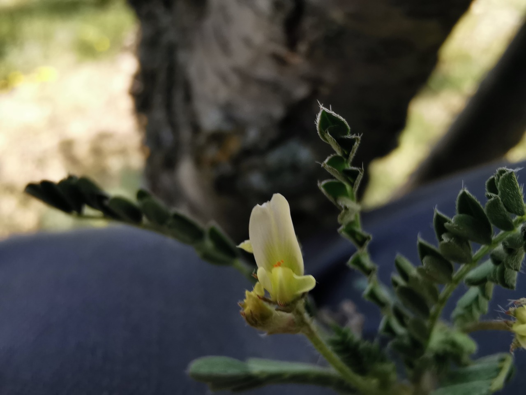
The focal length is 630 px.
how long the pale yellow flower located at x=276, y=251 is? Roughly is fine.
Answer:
Approx. 17 mm
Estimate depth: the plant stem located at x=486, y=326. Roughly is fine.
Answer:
Approx. 121 mm
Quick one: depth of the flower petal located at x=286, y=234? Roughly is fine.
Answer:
Approx. 107 mm
